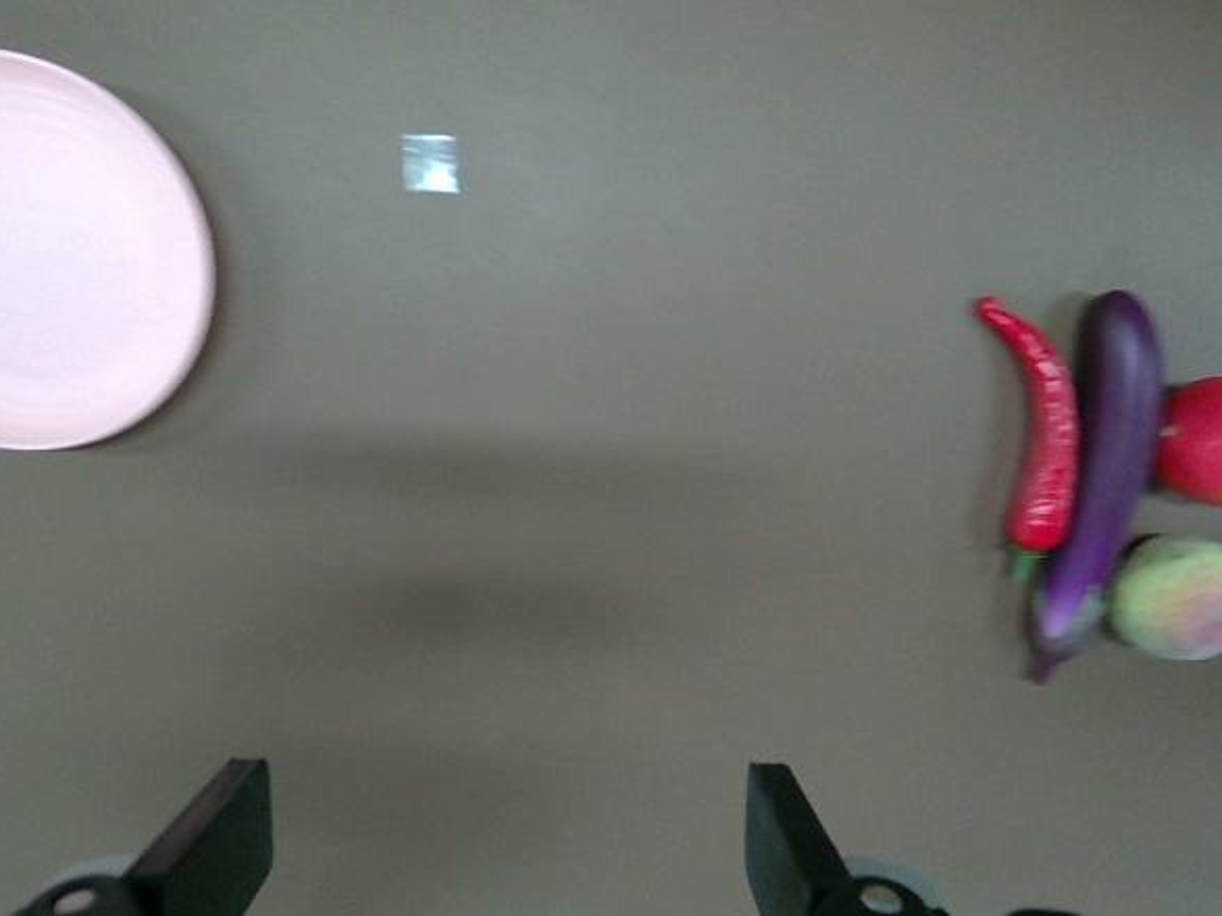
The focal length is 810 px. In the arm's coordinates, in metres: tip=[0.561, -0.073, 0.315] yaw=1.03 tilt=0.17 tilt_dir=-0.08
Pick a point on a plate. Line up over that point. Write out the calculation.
Plate: pixel (53, 248)
Where the gripper would land: (503, 451)
Offset right in the image ≈ -0.238 m
Offset up in the image ≈ 0.119 m
Image right, in the arm's axes = (cos(yaw), sin(yaw)) = (cos(1.03), sin(1.03)) = (0.515, 0.857)
Image up, in the arm's axes = (-sin(yaw), cos(yaw)) = (-0.857, 0.515)
Move = offset right * image right + offset up * image up = -0.238 * (0.515, 0.857) + 0.119 * (-0.857, 0.515) = (-0.225, -0.143) m
Target = tip + move = (0.561, -0.073) + (-0.225, -0.143) = (0.336, -0.216) m
Length of the move = sqrt((-0.225)^2 + (-0.143)^2) = 0.267 m
Lined up already (within 0.02 m)? 0.267 >= 0.02, so no
